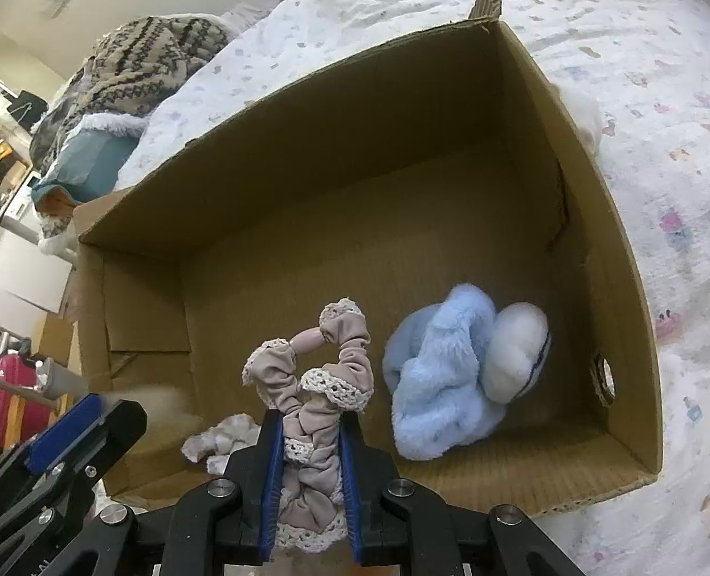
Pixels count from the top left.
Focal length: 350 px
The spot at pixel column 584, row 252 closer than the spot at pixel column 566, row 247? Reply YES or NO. YES
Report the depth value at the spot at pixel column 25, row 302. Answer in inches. 64.2 inches
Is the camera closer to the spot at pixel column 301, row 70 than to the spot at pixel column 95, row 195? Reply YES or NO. NO
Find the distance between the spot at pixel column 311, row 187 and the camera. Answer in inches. 8.7 inches
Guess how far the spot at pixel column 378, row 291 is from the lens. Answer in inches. 8.4 inches
